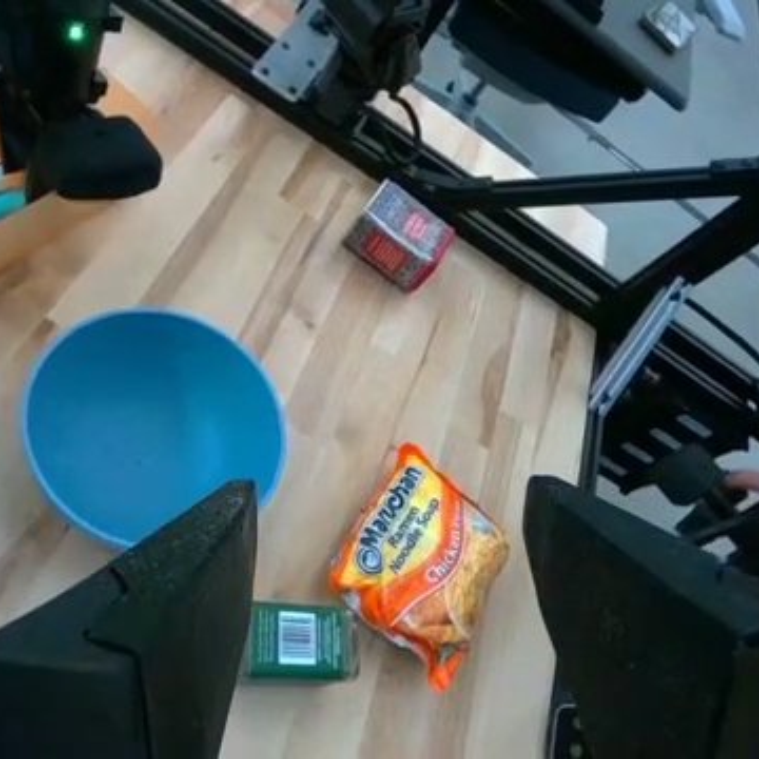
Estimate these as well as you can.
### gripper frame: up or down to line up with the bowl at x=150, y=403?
down

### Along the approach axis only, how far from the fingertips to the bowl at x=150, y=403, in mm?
around 323 millimeters

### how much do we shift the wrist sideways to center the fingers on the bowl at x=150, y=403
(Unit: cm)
13.1 centimeters to the left

